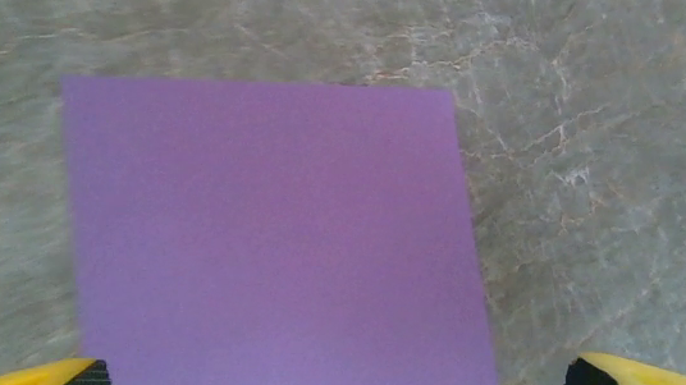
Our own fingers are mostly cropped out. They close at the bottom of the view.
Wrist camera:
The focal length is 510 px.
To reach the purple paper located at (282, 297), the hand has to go left.
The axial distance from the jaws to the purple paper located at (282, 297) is 4.1 in.
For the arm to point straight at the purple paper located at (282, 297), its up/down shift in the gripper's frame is 2.3 in down.
